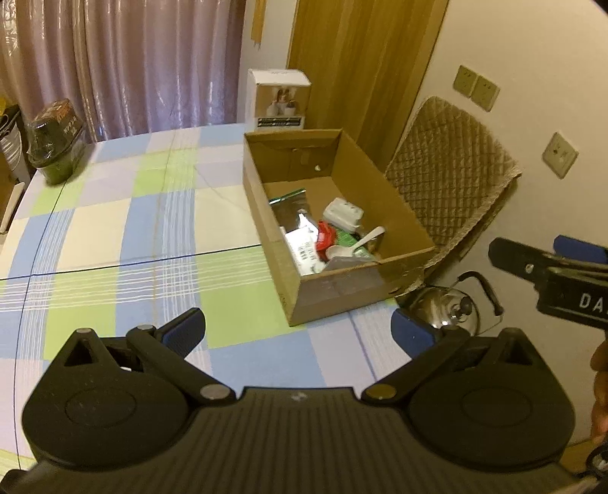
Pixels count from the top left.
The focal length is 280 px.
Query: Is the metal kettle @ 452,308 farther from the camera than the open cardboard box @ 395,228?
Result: yes
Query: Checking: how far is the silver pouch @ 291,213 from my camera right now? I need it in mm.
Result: 491 mm
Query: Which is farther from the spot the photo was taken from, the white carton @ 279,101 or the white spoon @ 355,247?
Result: the white carton
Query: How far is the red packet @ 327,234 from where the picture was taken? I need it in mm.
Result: 430 mm
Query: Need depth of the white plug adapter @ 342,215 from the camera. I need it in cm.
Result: 46.6 cm
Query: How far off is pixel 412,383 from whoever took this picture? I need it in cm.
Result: 6.3 cm
